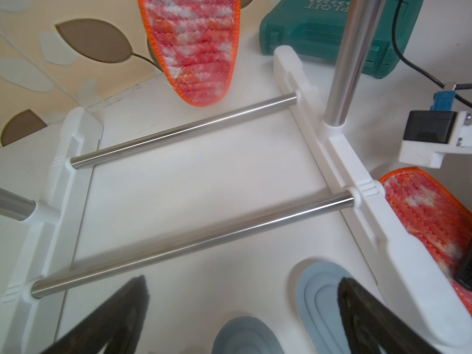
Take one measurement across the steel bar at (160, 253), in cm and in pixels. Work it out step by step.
Physical size ≈ 34.6 cm
Edges: (31, 291), (352, 197)
Size in pixels = sqrt((352 - 31)^2 + (291 - 197)^2) = 334 px
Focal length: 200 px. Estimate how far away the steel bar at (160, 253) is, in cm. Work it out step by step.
Distance = focal length * physical size / size in pixels = 200 * 34.6 / 334 = 20.7 cm
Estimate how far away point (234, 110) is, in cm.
30.7
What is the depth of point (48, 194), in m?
0.252
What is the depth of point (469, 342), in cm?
13.9
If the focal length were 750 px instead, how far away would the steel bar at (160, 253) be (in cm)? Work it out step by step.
Distance = focal length * physical size / size in pixels = 750 * 34.6 / 334 = 77.7 cm
